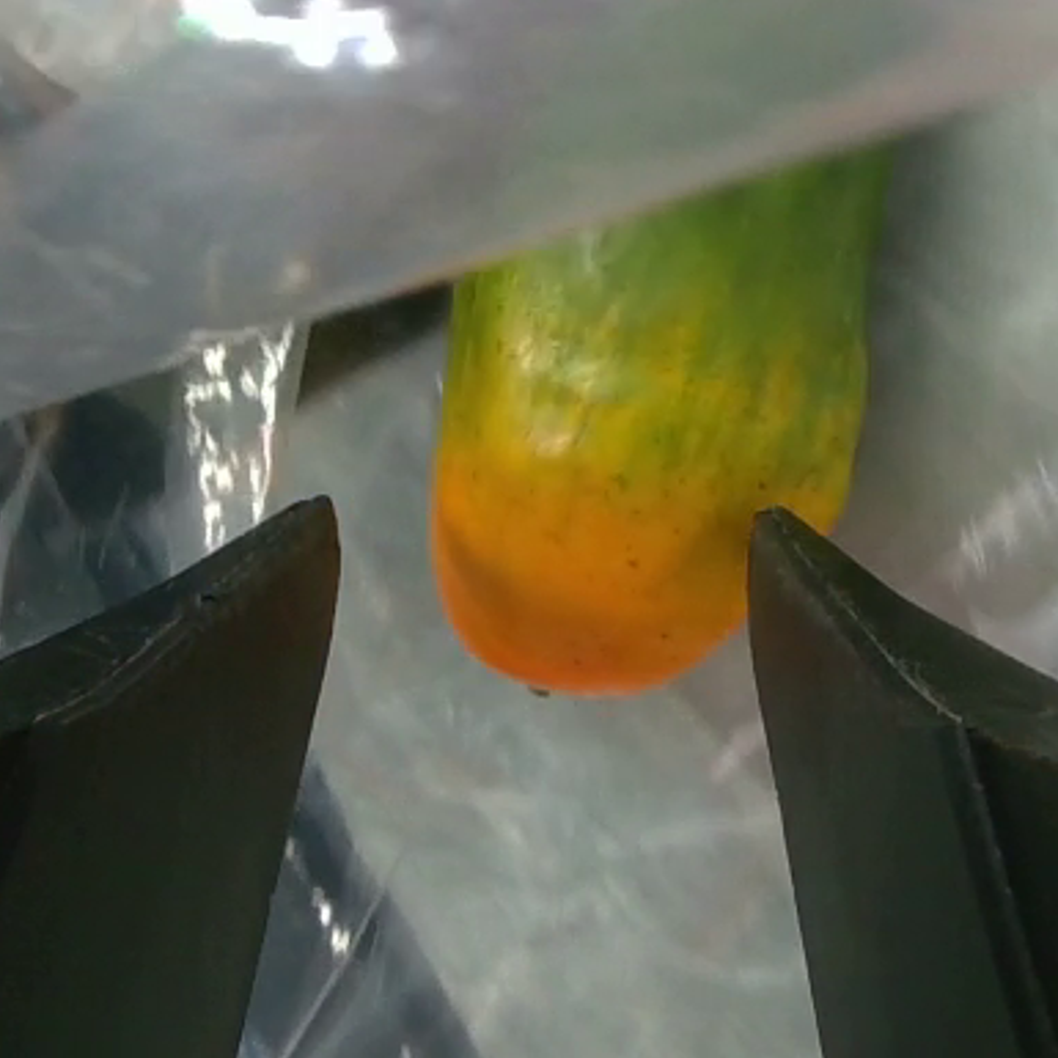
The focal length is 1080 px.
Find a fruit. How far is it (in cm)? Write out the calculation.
Position in the image: (652, 383)
Edges: (625, 692), (670, 210)
Size in the image = √((670 - 625)² + (692 - 210)²) = 484 px
Actual size ≈ 7.1 cm
Distance from the camera = focal length × actual size / size in the image = 1080 × 7.1 / 484 = 15.8 cm
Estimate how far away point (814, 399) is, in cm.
15.5
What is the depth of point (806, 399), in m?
0.154
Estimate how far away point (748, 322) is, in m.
0.149
